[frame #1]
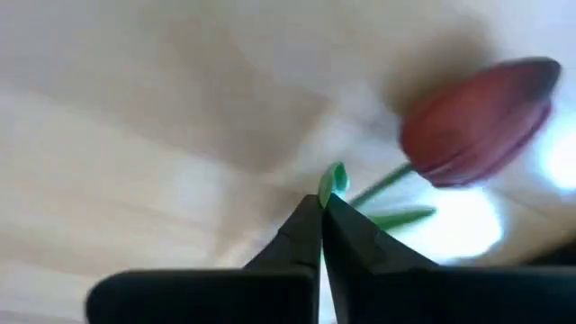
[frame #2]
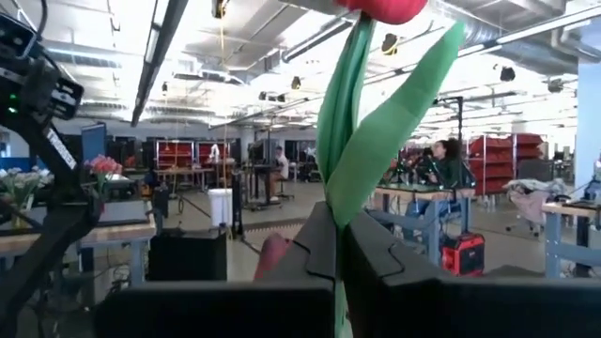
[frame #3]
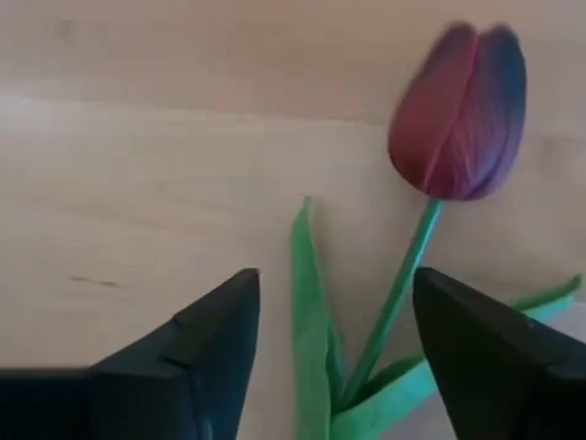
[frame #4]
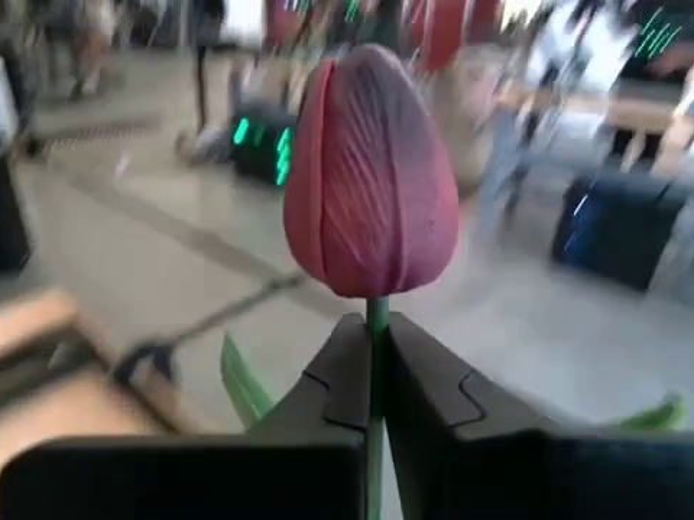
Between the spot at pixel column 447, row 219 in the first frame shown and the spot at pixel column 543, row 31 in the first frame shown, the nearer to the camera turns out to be the spot at pixel column 543, row 31 in the first frame shown.
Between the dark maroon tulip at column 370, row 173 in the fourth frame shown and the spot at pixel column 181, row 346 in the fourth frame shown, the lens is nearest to the dark maroon tulip at column 370, row 173 in the fourth frame shown.
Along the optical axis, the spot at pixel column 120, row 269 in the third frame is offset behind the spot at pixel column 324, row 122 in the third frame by 3 cm.
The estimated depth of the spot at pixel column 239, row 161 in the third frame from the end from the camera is 550 cm.
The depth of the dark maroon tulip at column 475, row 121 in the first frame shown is 10 cm.
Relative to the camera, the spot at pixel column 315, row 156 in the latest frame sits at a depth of 9 cm.
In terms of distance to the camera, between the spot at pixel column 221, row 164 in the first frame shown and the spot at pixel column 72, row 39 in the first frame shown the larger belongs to the spot at pixel column 221, row 164 in the first frame shown.
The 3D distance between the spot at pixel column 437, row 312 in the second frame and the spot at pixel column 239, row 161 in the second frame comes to 557 cm.
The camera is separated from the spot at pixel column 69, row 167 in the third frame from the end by 58 cm.
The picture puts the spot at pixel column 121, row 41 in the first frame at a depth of 9 cm.
